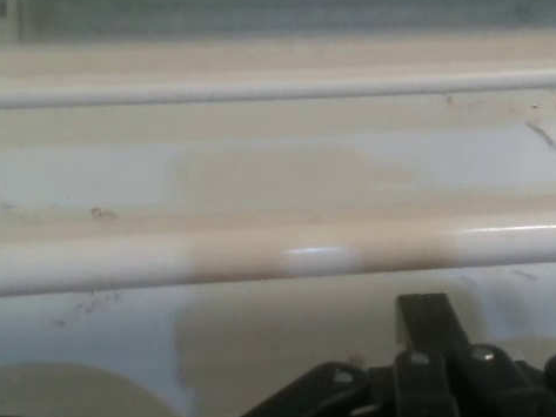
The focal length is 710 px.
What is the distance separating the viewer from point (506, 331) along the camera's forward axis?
0.978ft

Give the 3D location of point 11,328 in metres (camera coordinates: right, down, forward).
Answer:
(-0.110, 0.050, 0.299)

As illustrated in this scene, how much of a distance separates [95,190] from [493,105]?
20.5 cm

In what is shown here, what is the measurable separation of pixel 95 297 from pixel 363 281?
0.116 m

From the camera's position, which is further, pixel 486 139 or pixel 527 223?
pixel 486 139

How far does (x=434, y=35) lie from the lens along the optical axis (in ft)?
1.310

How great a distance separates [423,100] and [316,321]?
140 millimetres

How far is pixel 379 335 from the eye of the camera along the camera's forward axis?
297mm

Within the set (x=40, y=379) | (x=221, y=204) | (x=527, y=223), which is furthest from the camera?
(x=221, y=204)

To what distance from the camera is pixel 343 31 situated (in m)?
0.404

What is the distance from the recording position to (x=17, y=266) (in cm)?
18.2

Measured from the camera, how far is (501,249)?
0.613 ft

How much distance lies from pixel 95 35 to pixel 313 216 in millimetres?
261

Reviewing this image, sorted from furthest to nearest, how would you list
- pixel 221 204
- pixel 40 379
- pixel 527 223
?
pixel 221 204
pixel 40 379
pixel 527 223

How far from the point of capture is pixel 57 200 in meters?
0.338

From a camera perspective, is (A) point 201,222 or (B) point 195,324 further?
(B) point 195,324

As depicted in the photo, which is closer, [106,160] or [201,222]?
[201,222]

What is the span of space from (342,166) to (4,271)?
198 mm

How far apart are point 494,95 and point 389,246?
0.712 feet

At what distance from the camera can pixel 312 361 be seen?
11.44 inches

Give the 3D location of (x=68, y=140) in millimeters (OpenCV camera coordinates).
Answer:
(-103, -34, 356)

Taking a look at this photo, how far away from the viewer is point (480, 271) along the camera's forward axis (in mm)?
314

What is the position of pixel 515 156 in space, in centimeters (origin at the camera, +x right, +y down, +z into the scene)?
(11.8, -2.6, 35.1)
